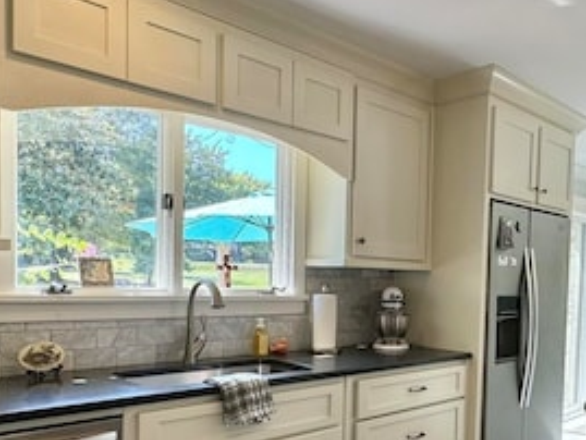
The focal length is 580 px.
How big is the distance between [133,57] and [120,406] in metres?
1.24

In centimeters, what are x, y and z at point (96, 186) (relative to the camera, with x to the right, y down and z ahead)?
(-75, -11, 265)

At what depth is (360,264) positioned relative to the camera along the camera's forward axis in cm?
298

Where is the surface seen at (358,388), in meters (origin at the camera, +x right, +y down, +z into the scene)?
(0.30, 0.76, 2.54)

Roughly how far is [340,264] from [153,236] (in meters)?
0.86

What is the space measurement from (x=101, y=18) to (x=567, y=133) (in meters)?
2.73

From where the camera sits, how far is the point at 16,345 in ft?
7.70

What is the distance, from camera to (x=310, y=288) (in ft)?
10.4

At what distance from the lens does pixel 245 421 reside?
211cm

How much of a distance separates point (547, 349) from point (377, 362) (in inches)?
53.3

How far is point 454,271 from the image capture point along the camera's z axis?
10.4 feet

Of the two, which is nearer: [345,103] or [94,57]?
[94,57]

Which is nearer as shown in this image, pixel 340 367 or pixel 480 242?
pixel 340 367

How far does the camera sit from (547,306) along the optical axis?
3.35m

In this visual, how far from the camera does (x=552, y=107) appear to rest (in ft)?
11.2

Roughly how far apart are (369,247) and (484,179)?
29.2 inches

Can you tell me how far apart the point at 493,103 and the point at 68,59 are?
2018 mm

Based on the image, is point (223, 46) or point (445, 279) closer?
point (223, 46)

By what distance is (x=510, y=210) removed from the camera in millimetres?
3180

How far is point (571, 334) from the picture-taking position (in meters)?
5.28

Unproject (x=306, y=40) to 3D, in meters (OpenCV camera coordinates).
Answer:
(0.10, -0.80, 2.85)
